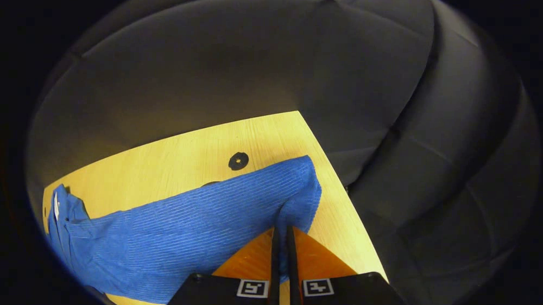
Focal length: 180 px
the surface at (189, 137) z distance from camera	9.6 in
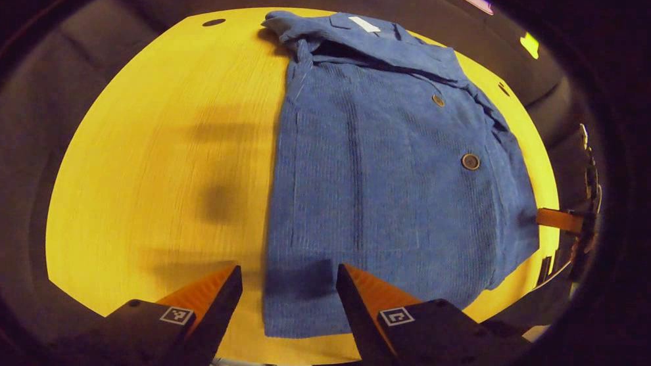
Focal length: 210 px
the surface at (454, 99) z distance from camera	9.9 in
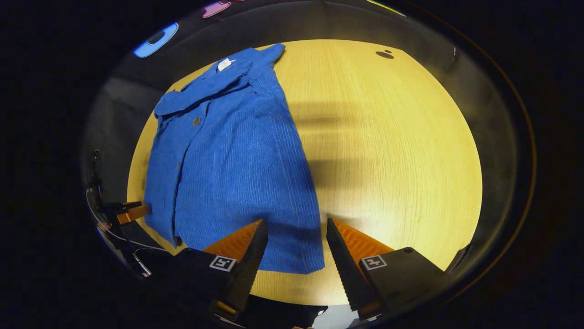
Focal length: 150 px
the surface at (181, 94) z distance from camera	12.3 in
